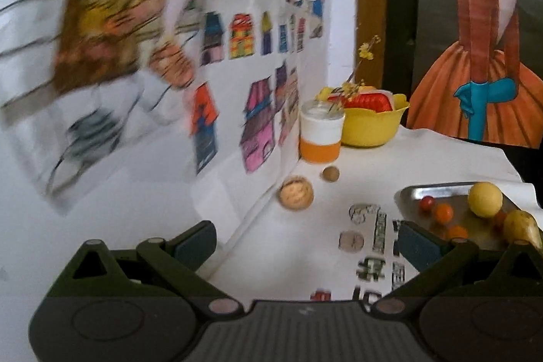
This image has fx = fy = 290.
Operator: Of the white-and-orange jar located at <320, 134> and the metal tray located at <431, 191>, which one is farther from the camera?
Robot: Farther: the white-and-orange jar
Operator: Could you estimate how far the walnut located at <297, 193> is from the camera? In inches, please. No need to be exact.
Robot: Around 15 inches.
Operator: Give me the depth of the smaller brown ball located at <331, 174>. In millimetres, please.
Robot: It's about 483 millimetres away.
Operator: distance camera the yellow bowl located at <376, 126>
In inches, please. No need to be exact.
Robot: Close to 22 inches.
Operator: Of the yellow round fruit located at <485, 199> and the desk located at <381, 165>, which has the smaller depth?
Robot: The yellow round fruit is nearer.
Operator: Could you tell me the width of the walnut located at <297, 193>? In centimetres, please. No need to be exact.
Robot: About 5 centimetres.
